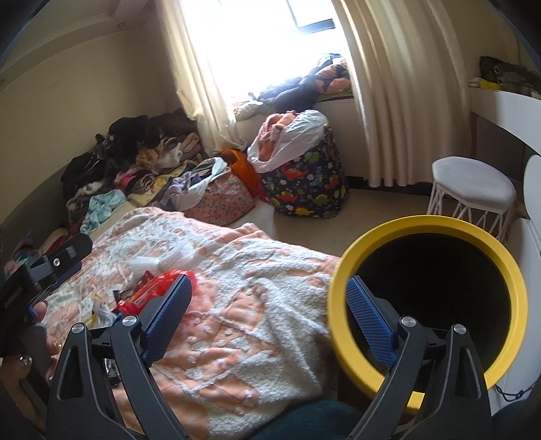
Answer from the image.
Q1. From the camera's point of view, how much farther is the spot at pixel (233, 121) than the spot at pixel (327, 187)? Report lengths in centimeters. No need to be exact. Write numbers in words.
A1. Forty-seven centimetres

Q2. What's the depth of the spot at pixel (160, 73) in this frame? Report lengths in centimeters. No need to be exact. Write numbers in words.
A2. One hundred eighty centimetres

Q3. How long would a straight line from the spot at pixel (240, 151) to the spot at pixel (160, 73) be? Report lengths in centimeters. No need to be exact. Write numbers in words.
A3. One hundred sixty-six centimetres

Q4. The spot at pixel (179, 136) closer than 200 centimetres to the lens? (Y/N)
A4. Y

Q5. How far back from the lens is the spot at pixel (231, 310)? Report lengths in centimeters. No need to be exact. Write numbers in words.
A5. Twenty-five centimetres

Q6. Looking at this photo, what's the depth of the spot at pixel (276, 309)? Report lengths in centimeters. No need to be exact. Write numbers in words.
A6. Twenty-three centimetres

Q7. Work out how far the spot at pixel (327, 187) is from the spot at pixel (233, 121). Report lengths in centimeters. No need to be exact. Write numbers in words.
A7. One hundred two centimetres

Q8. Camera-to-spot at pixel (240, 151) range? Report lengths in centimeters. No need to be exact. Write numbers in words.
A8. One hundred sixty-eight centimetres

